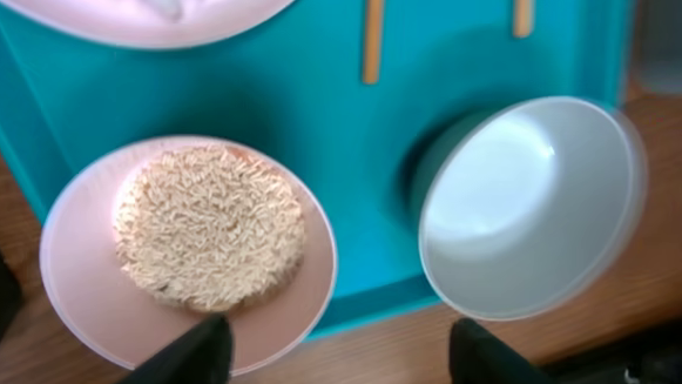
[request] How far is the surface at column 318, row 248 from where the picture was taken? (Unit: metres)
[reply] around 0.182 metres
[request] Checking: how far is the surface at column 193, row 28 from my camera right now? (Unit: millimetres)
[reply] around 166 millimetres
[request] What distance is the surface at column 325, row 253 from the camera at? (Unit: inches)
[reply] around 7.0 inches
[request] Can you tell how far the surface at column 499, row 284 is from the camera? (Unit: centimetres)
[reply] around 22.3 centimetres
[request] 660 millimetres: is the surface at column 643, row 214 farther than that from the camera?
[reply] no
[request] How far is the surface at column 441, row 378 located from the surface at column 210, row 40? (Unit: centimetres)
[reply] around 27.3 centimetres
